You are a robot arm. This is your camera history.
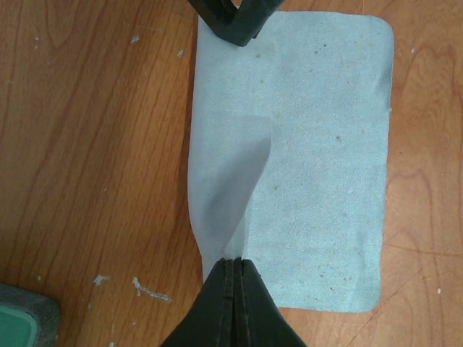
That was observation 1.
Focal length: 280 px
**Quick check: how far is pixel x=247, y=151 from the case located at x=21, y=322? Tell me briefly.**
Approximately 12.3 cm.

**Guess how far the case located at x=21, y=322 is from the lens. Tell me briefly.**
12.0 cm, roughly.

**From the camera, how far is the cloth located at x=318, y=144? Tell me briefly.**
About 13.2 cm.

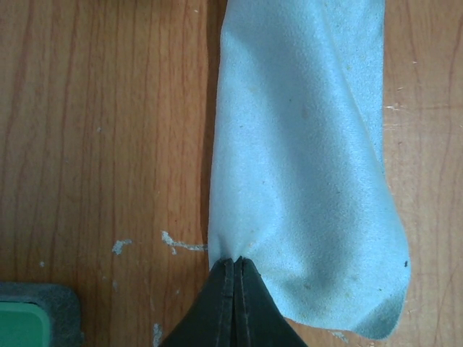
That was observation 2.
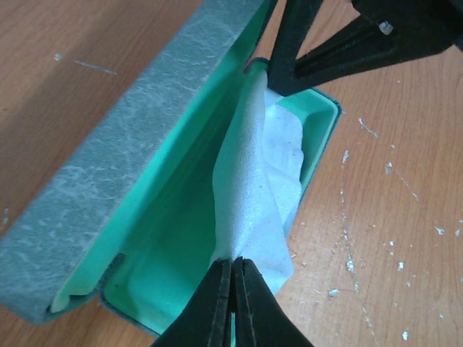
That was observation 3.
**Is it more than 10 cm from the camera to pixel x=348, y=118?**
yep

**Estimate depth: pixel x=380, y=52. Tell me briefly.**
Roughly 11.8 cm from the viewpoint.

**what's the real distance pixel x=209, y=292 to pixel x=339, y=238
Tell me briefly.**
approx 13.1 cm

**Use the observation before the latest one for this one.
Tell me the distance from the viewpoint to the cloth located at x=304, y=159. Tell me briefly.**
Roughly 9.0 cm.

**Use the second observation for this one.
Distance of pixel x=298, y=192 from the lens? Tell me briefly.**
Looks like 9.2 cm.

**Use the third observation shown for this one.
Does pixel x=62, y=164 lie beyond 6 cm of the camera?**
yep

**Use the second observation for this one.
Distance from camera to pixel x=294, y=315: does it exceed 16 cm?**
nope

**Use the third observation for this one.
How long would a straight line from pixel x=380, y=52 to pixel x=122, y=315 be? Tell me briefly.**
Around 15.9 cm, point to point.

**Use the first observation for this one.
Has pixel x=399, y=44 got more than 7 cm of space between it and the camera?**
yep

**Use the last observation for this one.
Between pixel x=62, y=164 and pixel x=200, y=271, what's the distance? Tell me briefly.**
I get 8.8 cm.

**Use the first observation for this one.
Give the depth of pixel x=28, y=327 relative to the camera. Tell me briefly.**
The camera is 11.8 cm from pixel x=28, y=327.

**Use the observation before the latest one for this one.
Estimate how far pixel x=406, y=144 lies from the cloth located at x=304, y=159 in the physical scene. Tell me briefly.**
Around 4.0 cm, point to point.

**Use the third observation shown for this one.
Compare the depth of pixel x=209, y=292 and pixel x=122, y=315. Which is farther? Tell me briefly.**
I think pixel x=122, y=315.

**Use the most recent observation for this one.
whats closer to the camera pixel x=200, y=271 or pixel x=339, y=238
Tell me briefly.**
Pixel x=200, y=271, by the look of it.

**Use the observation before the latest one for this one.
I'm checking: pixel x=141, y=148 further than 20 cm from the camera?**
nope

